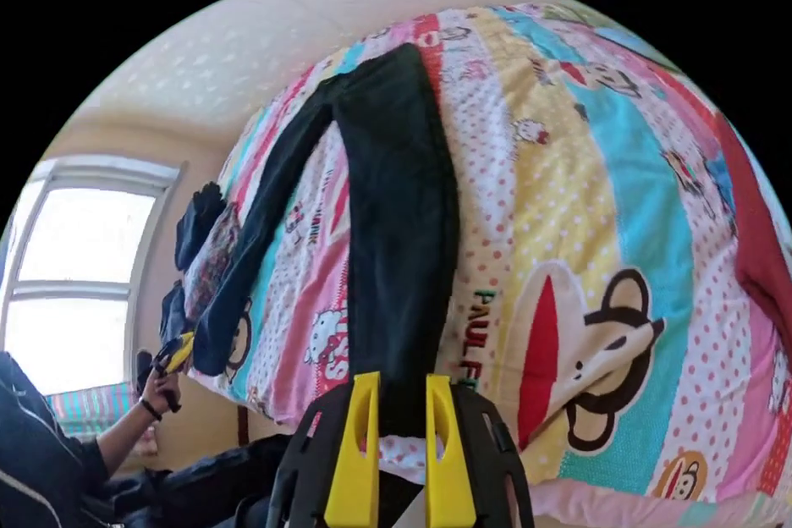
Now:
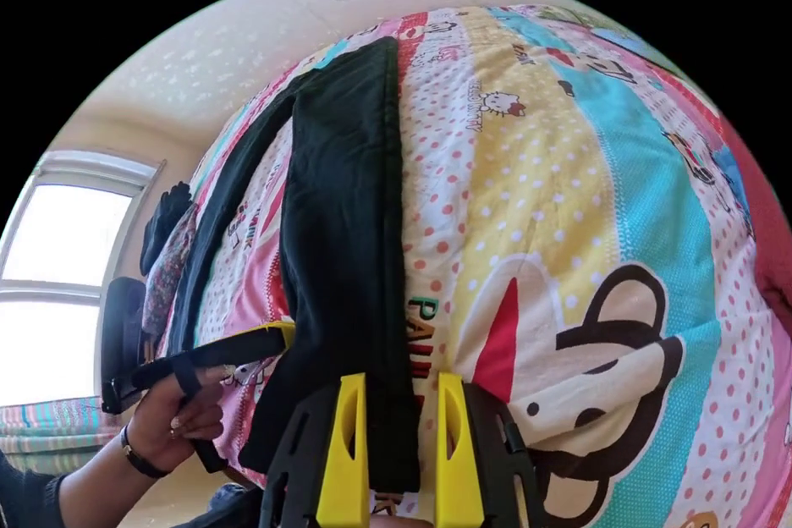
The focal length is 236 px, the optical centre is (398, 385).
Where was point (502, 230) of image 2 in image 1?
[538, 242]
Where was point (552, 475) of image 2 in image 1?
[578, 406]
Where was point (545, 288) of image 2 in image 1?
[571, 283]
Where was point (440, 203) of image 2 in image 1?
[493, 222]
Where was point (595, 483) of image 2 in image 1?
[605, 416]
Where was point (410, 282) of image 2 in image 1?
[474, 279]
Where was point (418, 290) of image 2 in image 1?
[480, 285]
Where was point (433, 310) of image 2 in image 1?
[491, 298]
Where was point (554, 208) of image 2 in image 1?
[575, 227]
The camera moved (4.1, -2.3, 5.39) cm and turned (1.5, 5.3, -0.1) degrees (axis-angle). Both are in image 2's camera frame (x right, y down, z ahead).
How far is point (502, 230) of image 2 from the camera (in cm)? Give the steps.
In image 1: (538, 242)
Lens distortion: too large to triangulate
Depth ≈ 10.9 cm
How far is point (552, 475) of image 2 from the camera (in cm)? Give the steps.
In image 1: (578, 406)
Lens distortion: too large to triangulate
Depth ≈ 9.4 cm
